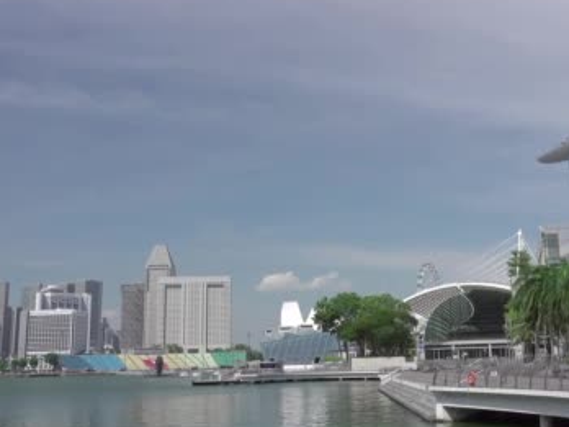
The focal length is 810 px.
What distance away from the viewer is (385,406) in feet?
209

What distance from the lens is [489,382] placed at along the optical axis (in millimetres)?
46352

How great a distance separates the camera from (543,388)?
3805 centimetres

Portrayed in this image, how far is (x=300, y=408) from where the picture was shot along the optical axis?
221 feet

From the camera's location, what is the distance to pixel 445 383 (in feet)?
162

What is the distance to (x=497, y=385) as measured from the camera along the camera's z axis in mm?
44070

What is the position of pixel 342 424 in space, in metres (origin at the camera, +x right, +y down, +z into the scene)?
(3.60, 13.01, 50.21)

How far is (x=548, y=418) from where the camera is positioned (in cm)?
3930

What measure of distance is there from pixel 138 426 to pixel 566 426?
27736 mm

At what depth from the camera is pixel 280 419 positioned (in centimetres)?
5647

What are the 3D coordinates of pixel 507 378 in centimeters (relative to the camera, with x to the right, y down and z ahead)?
(1346, 997, 4829)

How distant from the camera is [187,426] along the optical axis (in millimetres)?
53637

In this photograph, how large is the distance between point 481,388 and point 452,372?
20.7 metres

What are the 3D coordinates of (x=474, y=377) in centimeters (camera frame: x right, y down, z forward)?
(1116, 958, 4704)
